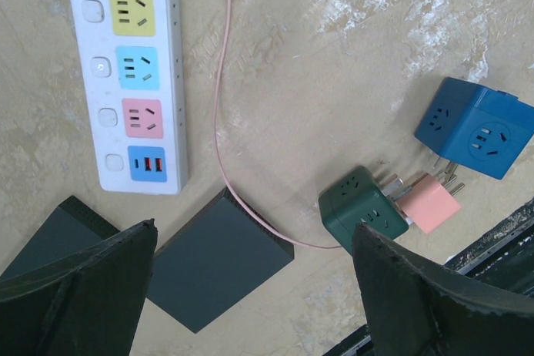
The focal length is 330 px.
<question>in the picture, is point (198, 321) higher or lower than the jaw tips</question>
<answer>Lower.</answer>
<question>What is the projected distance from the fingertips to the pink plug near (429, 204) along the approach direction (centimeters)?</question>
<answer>Approximately 10.2 cm.</answer>
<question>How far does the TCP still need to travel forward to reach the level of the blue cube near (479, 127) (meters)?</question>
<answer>Approximately 0.109 m.</answer>
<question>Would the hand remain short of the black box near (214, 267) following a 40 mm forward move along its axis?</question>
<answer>Yes.</answer>
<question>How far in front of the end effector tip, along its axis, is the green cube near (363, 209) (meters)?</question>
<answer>Approximately 0.083 m.</answer>
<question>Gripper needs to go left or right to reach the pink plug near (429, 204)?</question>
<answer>Right.</answer>
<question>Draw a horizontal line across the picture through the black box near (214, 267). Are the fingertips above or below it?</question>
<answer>Above.</answer>
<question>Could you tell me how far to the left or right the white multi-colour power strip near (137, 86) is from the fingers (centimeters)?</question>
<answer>10.4 cm left.</answer>
